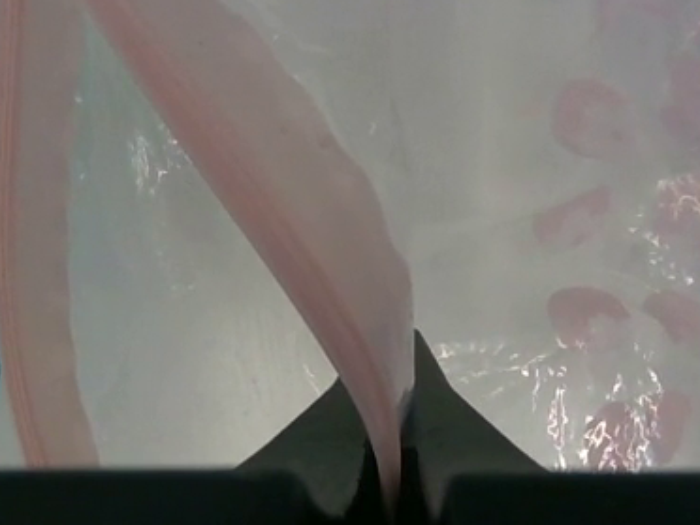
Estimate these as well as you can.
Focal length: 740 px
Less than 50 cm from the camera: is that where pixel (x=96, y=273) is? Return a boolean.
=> true
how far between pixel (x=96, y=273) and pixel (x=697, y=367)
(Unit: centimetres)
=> 25.3 cm
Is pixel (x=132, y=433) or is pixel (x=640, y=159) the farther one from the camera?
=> pixel (x=132, y=433)
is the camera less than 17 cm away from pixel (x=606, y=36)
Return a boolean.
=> false
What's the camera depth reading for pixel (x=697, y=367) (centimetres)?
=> 29.4 cm
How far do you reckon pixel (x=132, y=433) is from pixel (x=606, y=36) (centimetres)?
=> 25.9 cm
